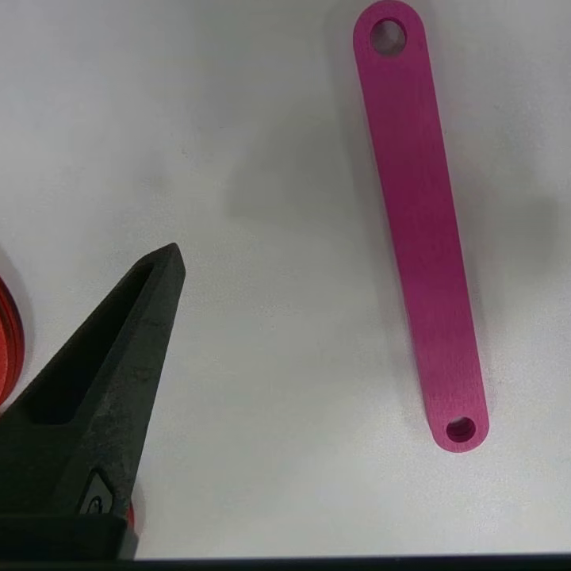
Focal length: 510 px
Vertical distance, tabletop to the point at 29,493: 3.5 inches
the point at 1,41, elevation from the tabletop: 0.0 inches
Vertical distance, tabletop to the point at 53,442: 3.2 inches
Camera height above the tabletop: 5.6 inches
